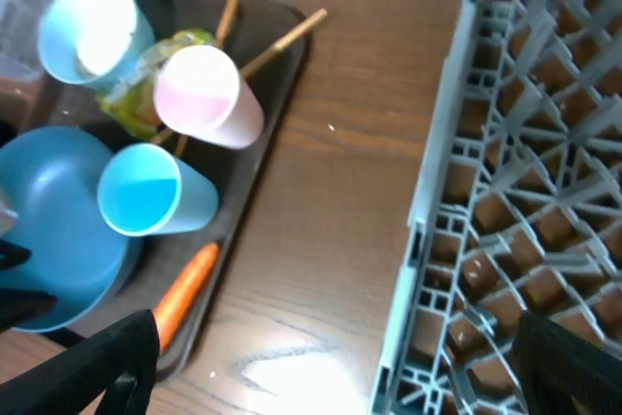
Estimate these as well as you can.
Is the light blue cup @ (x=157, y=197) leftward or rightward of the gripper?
left
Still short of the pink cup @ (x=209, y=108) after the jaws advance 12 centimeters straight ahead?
yes
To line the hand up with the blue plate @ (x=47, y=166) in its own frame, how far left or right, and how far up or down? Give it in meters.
left: 0.317 meters, down: 0.056 meters
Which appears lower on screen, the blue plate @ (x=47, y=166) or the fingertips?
the fingertips
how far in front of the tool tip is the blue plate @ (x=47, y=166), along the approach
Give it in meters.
~0.306 meters
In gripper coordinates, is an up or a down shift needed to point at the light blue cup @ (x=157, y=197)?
down
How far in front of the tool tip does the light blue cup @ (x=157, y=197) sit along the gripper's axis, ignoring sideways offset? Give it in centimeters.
~23.5 centimeters
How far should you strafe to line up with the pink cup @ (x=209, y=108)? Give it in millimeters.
left: 122 millimeters
